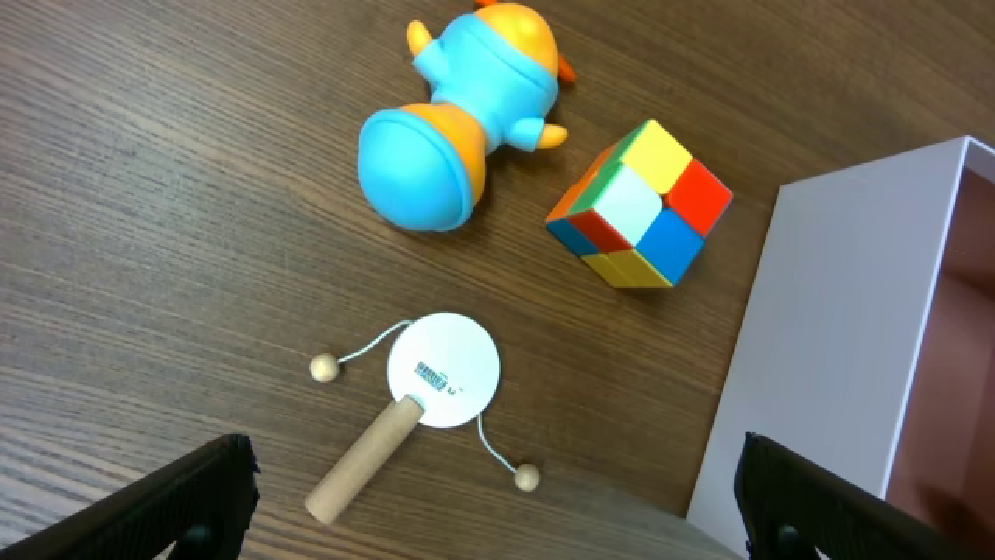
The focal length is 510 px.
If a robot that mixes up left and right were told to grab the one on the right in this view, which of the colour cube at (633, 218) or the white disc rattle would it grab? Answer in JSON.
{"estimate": "the white disc rattle"}
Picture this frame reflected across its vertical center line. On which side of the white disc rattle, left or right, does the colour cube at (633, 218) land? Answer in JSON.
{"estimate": "left"}
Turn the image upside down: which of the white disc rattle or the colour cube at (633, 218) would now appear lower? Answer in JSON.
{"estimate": "the colour cube"}
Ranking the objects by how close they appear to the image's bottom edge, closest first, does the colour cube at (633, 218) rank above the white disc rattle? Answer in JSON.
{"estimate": "no"}
